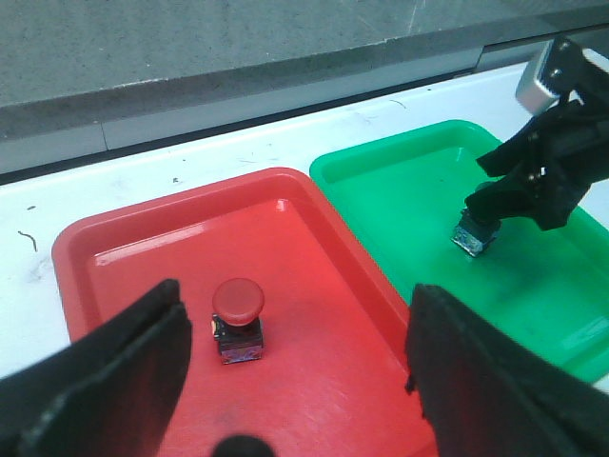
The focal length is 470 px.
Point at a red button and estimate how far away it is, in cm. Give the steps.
Location: (238, 302)
Edges: (221, 318), (256, 282)
Size in the image = sqrt((256 - 221)^2 + (318 - 282)^2) = 50 px
Physical size ≈ 3.7 cm
Distance = focal length * physical size / size in the image = 470 * 3.7 / 50 = 34.8 cm
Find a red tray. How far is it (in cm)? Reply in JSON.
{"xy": [324, 394], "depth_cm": 37.5}
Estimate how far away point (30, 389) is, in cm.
6.7
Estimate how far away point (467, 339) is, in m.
0.086
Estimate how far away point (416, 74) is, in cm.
72.1
